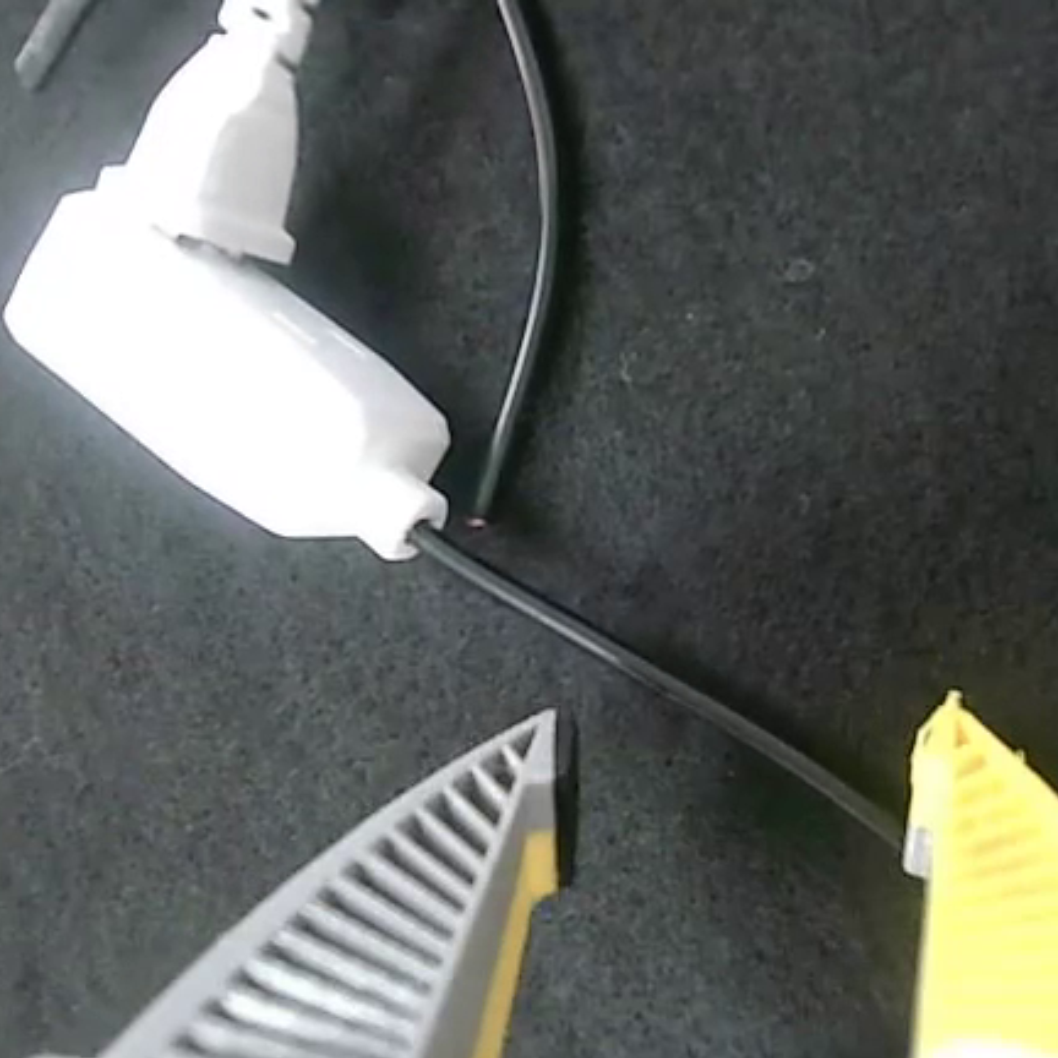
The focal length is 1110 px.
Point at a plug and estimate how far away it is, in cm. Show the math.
Location: (233, 121)
Opposite edges: (148, 117), (296, 132)
Size in the image = sqrt((296 - 148)^2 + (132 - 117)^2) = 149 px
Real size: about 1.7 cm
Distance from the camera = focal length * real size / size in the image = 1110 * 1.7 / 149 = 12.7 cm
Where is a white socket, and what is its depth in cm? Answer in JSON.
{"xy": [233, 383], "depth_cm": 12.8}
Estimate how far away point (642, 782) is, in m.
0.139
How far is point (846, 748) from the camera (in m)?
0.131
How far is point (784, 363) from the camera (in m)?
0.135
